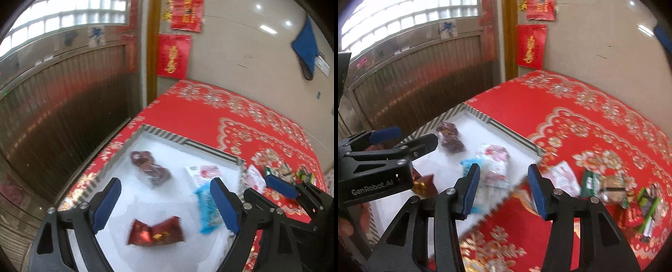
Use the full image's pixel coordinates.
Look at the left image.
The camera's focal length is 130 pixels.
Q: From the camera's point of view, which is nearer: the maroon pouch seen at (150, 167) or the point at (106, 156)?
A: the maroon pouch seen at (150, 167)
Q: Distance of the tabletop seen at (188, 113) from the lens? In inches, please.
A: 14.8 in
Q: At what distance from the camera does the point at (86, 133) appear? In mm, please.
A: 438 mm
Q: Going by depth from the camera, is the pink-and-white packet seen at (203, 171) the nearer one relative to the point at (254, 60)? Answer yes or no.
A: yes
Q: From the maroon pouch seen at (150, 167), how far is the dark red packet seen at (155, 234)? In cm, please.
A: 9.8 cm
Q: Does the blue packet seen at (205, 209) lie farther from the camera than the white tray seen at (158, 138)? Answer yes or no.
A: no
